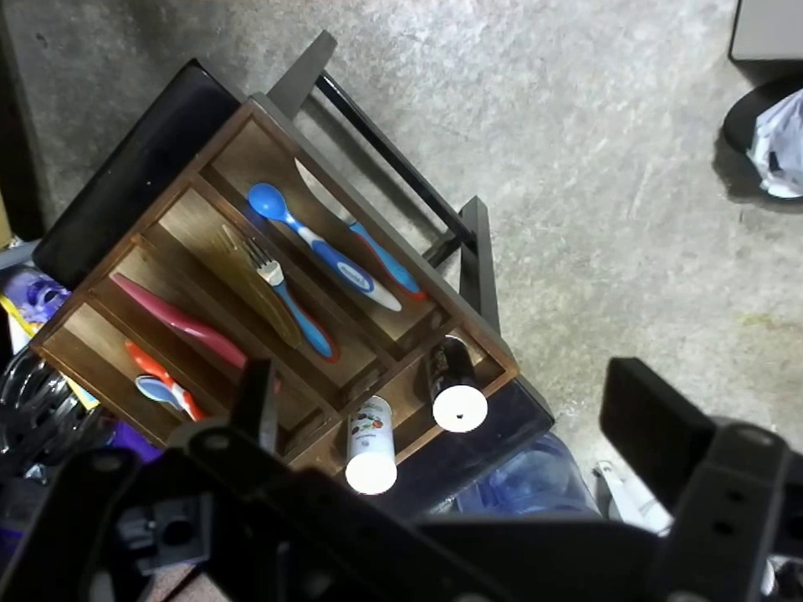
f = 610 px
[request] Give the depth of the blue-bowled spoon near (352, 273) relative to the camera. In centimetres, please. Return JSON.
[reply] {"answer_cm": 49.9}
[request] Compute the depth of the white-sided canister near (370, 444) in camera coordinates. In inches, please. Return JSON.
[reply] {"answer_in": 20.1}
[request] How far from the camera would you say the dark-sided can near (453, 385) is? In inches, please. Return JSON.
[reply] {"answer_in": 18.4}
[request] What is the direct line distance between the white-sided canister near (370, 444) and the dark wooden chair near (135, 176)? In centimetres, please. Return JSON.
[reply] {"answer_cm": 29.2}
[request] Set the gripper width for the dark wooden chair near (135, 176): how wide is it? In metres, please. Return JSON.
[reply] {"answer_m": 0.050}
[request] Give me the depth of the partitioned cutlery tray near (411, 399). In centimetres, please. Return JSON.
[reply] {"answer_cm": 55.2}
